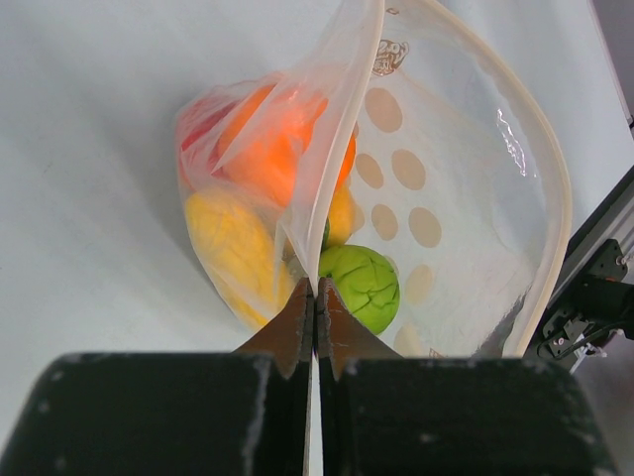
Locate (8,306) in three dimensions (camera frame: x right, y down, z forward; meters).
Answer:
(-0.223, 0.047, 0.267)

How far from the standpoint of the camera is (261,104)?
0.179m

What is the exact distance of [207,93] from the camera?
0.995 feet

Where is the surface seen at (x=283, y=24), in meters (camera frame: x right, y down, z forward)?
(-0.035, -0.187, 0.332)

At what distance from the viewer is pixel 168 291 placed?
313 millimetres

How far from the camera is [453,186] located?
249mm

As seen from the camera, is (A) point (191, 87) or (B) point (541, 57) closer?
(A) point (191, 87)

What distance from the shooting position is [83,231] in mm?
283

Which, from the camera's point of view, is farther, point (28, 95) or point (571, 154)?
point (571, 154)

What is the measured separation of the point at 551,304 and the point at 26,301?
1.949ft

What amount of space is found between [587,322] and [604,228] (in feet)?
0.499

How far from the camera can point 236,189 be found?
18.2cm

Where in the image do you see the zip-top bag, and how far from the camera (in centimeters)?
(475, 198), 24.9 centimeters

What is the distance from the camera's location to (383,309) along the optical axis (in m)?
0.215

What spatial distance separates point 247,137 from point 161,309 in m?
0.197

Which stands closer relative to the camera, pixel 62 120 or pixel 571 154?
pixel 62 120

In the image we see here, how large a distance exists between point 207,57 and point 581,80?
20.62 inches

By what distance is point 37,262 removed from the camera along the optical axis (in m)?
0.273
